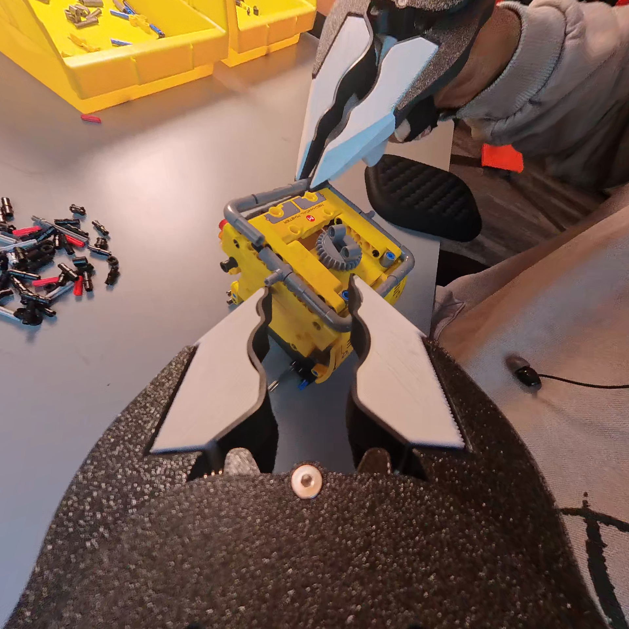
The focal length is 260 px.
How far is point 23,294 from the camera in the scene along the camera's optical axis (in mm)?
184

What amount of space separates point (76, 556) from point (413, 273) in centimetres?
33.6

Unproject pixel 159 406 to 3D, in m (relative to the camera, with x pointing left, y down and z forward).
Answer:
(0.042, 0.025, 0.071)

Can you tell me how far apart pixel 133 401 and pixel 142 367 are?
0.147 m

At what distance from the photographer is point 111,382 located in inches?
7.39

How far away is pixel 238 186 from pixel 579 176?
390mm

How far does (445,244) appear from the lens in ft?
4.632

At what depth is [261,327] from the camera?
102mm

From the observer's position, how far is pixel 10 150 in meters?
0.236

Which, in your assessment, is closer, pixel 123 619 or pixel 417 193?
pixel 123 619

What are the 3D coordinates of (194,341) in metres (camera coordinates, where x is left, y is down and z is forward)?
(0.099, 0.022, 0.217)

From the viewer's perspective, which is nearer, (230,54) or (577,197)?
(230,54)

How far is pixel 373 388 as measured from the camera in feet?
0.252

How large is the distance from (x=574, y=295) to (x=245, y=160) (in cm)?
34.4

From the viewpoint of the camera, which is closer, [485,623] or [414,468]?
[485,623]

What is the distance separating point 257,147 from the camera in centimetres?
33.4

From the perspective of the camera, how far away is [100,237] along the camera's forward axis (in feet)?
0.726

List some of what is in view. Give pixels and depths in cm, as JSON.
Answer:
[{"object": "tabletop", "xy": [152, 163], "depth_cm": 27.6}, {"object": "yellow block assembly", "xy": [306, 272], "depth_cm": 14.4}, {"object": "bench", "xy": [136, 340], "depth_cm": 20.4}]
